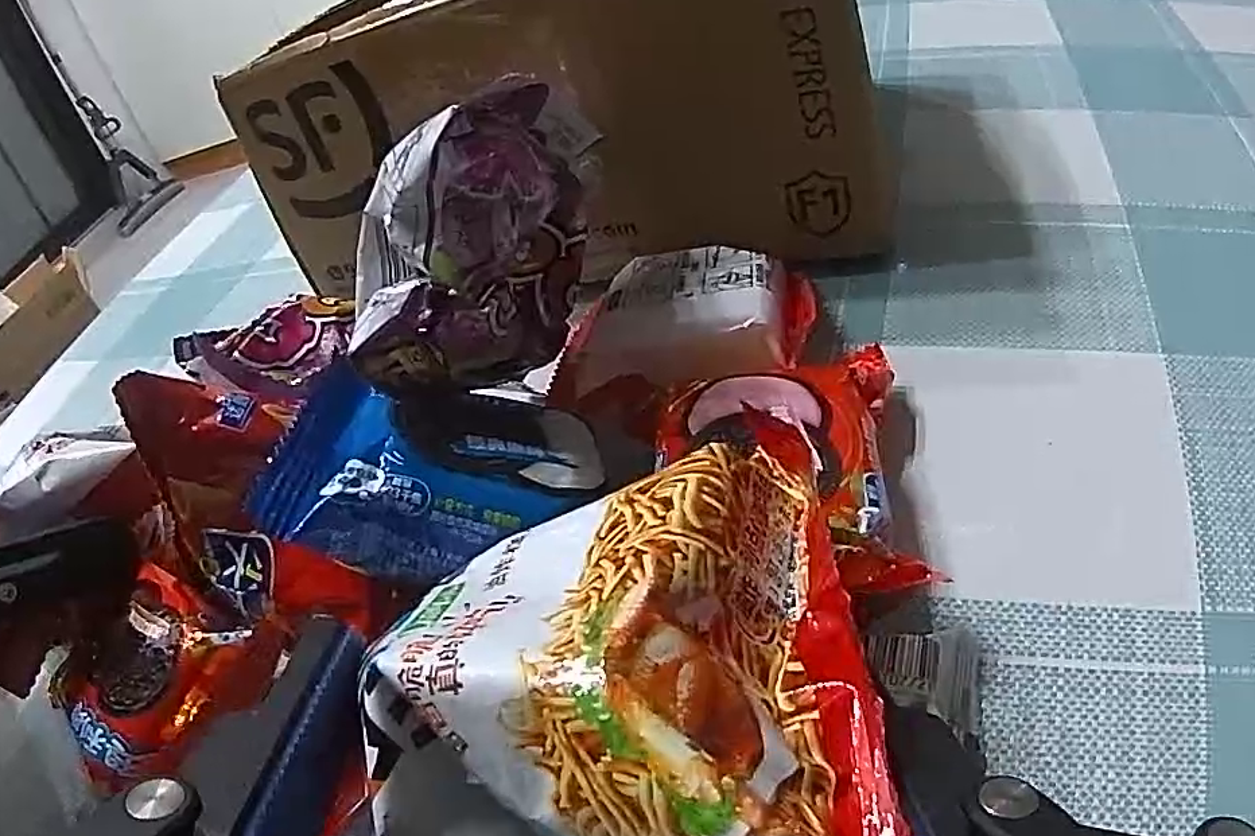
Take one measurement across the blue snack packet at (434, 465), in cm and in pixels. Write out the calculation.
True span ≈ 4.4 cm
Edges: (408, 584), (450, 392)
Span in pixels = √((450 − 408)² + (584 − 392)²) = 197 px
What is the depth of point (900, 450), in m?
0.19
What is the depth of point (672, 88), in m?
0.21
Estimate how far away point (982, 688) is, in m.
0.14
